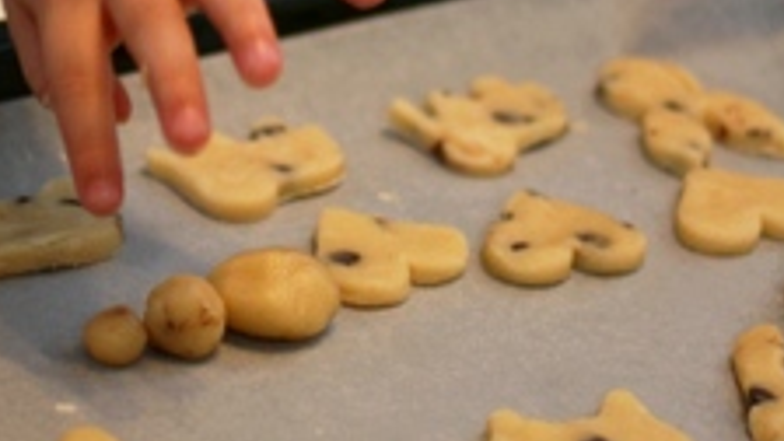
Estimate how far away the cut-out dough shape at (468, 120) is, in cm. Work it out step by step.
Endpoints: (408, 140), (561, 101)
Actual size ≈ 5.6 cm
Apparent size = √((561 - 408)² + (140 - 101)²) = 158 px
Focal length ≈ 2090 px
Depth = focal length × actual size / apparent size = 2090 × 5.6 / 158 = 74.1 cm
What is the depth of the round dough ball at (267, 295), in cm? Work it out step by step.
Endpoints: (214, 287), (338, 287)
Actual size ≈ 3.6 cm
Apparent size = 338 - 214 = 124 px
Depth = focal length × actual size / apparent size = 2090 × 3.6 / 124 = 60.7 cm
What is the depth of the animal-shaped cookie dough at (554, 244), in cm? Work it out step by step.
Endpoints: (487, 230), (639, 267)
Actual size ≈ 5.0 cm
Apparent size = √((639 - 487)² + (267 - 230)²) = 156 px
Depth = focal length × actual size / apparent size = 2090 × 5.0 / 156 = 67.0 cm
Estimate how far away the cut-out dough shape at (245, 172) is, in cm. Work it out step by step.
Endpoints: (150, 176), (337, 143)
Actual size ≈ 6.3 cm
Apparent size = √((337 - 150)² + (176 - 143)²) = 190 px
Depth = focal length × actual size / apparent size = 2090 × 6.3 / 190 = 69.3 cm
